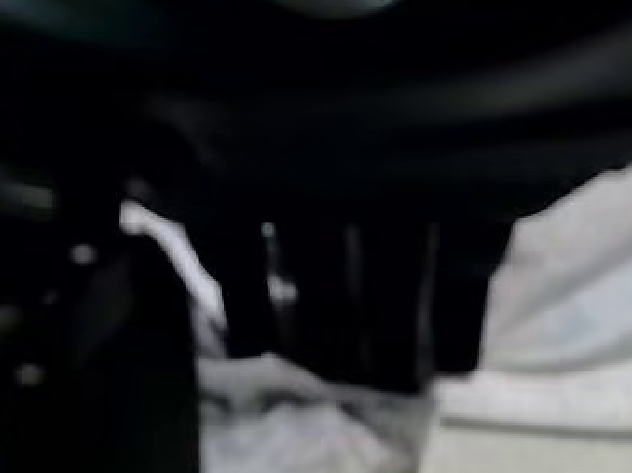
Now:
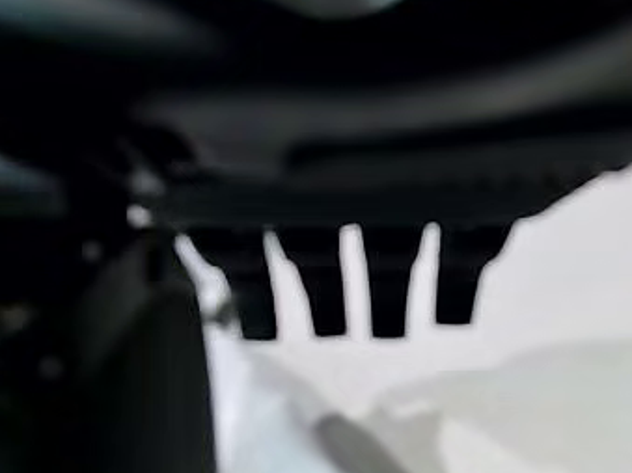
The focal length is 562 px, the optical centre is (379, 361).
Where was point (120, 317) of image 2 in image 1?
on the gripper
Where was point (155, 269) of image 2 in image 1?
on the gripper
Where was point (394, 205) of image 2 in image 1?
on the gripper
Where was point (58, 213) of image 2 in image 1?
on the gripper
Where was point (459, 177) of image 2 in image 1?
on the gripper
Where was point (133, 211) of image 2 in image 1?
on the gripper
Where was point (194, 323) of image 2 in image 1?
on the gripper
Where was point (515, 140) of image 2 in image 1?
on the gripper
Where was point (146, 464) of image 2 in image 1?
on the gripper
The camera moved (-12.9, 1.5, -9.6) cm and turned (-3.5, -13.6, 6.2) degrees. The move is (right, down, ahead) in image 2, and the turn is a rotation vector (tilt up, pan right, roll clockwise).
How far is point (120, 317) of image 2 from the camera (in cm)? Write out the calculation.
In image 1: it moves with the camera, so can't triangulate
Depth by eye ≈ 6.1 cm
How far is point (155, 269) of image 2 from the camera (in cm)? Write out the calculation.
In image 1: it moves with the camera, so can't triangulate
Depth by eye ≈ 6.7 cm
